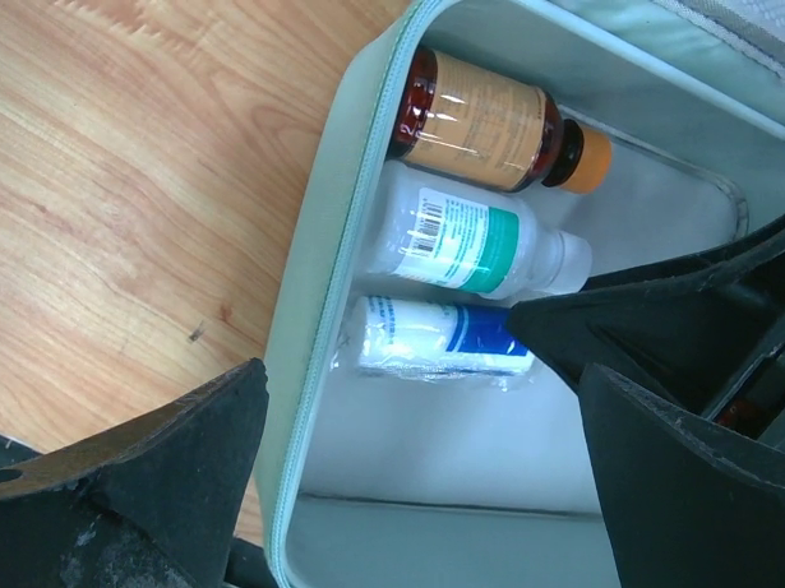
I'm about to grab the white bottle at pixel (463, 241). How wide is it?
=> Approx. 4.1 centimetres
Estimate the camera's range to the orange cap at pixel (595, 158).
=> Approx. 23.5 centimetres
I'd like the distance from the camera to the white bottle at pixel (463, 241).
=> Approx. 21.3 centimetres
